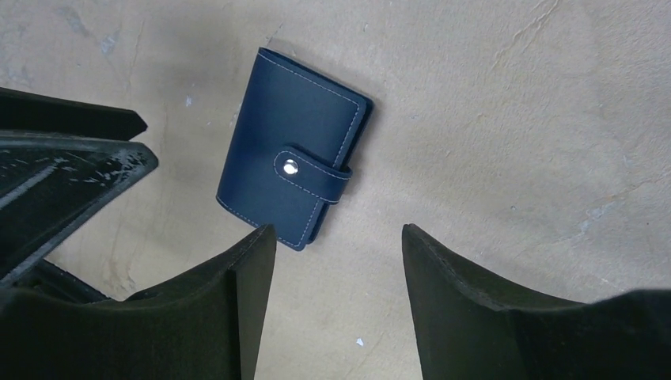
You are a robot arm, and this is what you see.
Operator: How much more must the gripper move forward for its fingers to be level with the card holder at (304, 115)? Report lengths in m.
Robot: 0.075 m
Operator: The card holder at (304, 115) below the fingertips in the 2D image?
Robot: No
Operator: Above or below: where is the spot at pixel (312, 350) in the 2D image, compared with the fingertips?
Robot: Below
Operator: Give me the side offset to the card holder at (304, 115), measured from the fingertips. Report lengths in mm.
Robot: Left 20 mm
